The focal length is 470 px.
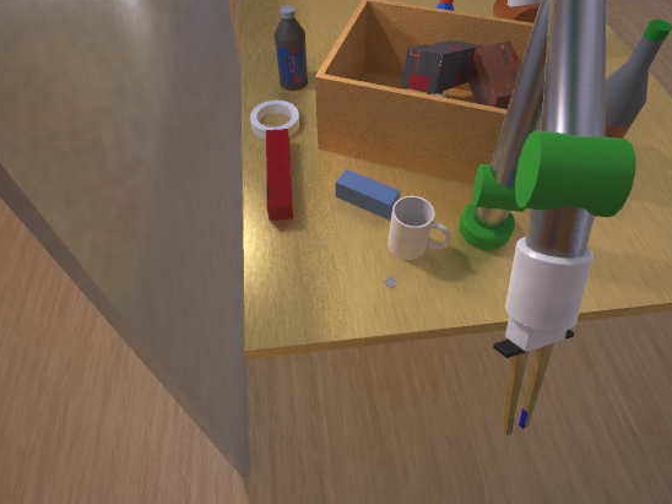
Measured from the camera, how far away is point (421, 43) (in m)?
1.023

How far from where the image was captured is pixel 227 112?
1727mm

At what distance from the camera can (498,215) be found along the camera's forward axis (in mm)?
769

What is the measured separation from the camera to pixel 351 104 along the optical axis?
853mm

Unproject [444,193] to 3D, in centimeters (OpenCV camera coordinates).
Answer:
(20.6, -11.2, 89.6)

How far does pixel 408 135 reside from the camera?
86.5cm

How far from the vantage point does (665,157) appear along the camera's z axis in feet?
3.117

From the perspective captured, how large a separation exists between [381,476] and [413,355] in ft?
1.303

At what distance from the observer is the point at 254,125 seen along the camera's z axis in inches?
38.45

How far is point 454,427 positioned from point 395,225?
0.948 m

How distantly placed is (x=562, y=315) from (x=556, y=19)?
0.981 ft

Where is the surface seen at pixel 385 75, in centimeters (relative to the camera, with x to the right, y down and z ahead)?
(11.7, -41.9, 111.2)

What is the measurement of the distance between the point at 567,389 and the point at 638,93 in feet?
3.535

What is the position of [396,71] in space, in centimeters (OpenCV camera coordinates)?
(14.1, -42.1, 109.5)

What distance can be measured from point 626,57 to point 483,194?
2.458 ft

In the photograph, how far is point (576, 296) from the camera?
438 millimetres

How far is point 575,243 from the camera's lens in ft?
1.380
